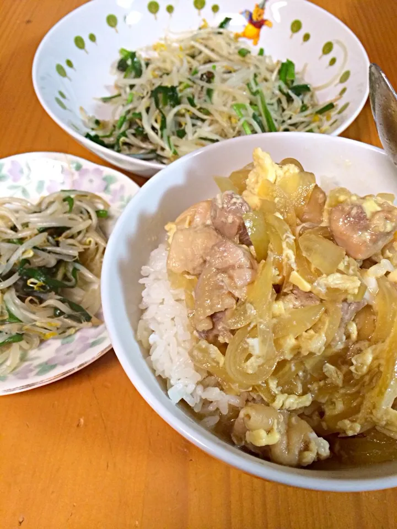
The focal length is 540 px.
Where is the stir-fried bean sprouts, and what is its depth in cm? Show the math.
Pixel: (203, 97)
Opposite edges: (81, 111), (335, 100)
Span in the image = √((335 - 81)² + (111 - 100)²) = 254 px
True span ≈ 17.4 cm
Distance = focal length × true span / span in the image = 540 × 17.4 / 254 = 37.0 cm
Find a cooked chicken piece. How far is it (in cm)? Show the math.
Pixel: (278, 436)
Opposite edges: (236, 420), (328, 455)
Span in the image = √((328 - 236)² + (455 - 420)²) = 98 px
True span ≈ 3.7 cm
Distance = focal length × true span / span in the image = 540 × 3.7 / 98 = 20.4 cm
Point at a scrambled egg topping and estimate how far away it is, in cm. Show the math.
Pixel: (264, 174)
Opposite edges: (245, 200), (274, 162)
Span in the image = √((274 - 245)² + (200 - 162)²) = 48 px
True span ≈ 2.1 cm
Distance = focal length × true span / span in the image = 540 × 2.1 / 48 = 23.6 cm
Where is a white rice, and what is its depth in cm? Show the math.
Pixel: (176, 343)
Opposite edges: (143, 267), (210, 426)
Span in the image = √((210 - 143)² + (426 - 267)²) = 173 px
True span ≈ 7.4 cm
Distance = focal length × true span / span in the image = 540 × 7.4 / 173 = 23.1 cm
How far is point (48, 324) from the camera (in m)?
0.282
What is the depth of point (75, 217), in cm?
31.9
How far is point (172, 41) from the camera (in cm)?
40.8
